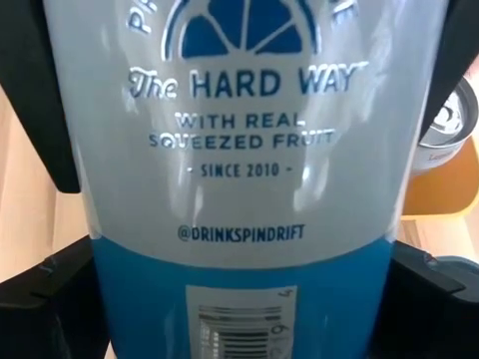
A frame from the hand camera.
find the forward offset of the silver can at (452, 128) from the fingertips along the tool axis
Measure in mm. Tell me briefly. I'd say 73mm.
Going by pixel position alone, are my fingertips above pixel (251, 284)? Yes.
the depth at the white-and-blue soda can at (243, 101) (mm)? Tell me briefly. Roughly 45mm.
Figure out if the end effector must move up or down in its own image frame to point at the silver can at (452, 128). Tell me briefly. Direction: up.
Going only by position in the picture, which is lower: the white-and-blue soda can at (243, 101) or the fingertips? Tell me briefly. In the picture, the fingertips appear lower than the white-and-blue soda can at (243, 101).
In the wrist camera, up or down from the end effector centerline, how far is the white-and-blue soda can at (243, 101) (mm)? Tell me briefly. You need 50mm up.
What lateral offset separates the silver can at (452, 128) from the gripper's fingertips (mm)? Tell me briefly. For the silver can at (452, 128): 121mm right.
